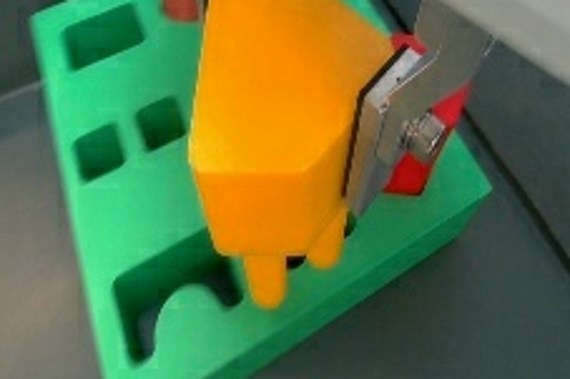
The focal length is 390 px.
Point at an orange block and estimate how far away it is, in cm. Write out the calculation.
Pixel: (287, 61)
Edge pixels: (194, 116), (344, 155)
Apparent size = √((344 − 194)² + (155 − 116)²) = 155 px
Actual size ≈ 4.5 cm
Distance from the camera = focal length × actual size ÷ apparent size = 390 × 4.5 ÷ 155 = 11.3 cm
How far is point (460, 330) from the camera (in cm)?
25.2
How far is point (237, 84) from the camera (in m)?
0.12
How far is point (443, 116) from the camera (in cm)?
19.1
